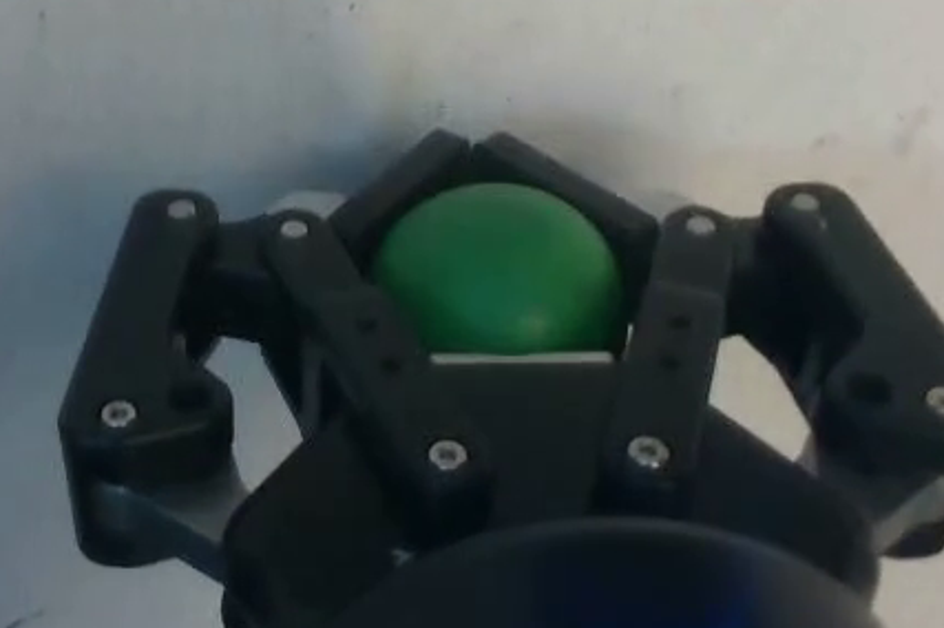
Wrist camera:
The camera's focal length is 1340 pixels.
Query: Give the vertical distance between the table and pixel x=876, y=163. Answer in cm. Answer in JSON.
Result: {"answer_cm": 0.0}
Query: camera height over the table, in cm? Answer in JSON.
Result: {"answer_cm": 22.5}
